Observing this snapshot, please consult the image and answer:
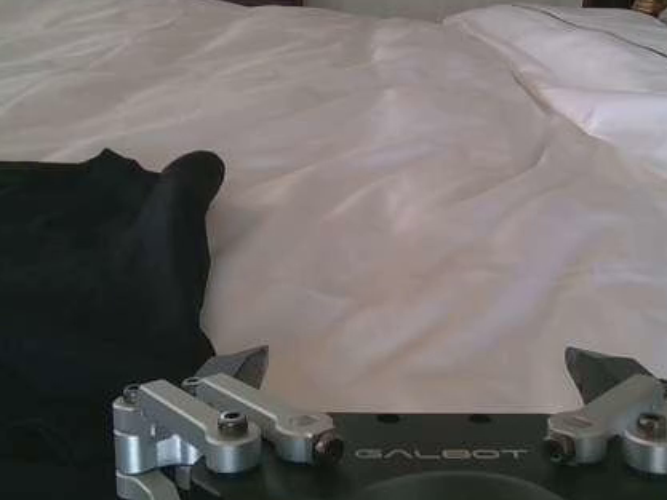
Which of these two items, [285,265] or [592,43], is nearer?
[285,265]

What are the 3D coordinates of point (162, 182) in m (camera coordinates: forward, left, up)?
(0.430, 0.114, 0.046)

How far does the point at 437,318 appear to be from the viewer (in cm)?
36.6

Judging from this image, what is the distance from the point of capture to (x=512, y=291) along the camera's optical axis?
15.26 inches

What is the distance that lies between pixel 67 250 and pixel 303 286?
0.151 metres

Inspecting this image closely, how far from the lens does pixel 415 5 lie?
135.48 inches

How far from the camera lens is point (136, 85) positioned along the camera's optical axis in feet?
2.482

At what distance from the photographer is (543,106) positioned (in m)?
0.853

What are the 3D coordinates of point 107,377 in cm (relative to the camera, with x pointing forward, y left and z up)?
(28.1, 9.6, -5.5)

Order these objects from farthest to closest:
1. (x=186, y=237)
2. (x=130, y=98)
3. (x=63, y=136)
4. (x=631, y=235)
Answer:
(x=130, y=98) > (x=63, y=136) > (x=631, y=235) > (x=186, y=237)

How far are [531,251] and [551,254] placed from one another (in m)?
0.013

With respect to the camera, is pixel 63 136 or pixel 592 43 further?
pixel 592 43

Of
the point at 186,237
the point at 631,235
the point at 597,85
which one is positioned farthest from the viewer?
the point at 597,85

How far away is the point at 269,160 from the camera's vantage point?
1.912 ft

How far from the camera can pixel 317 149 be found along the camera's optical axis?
2.019 ft

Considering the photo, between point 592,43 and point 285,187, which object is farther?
point 592,43

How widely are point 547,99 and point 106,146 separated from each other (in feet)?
1.987

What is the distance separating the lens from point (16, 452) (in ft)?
0.862

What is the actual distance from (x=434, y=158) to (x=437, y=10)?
3155 millimetres

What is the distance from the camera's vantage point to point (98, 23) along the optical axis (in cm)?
110.1

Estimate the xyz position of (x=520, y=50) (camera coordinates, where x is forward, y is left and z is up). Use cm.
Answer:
(113.3, -35.1, 37.6)

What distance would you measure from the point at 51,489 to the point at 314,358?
0.138 metres

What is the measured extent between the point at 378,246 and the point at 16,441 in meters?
0.247
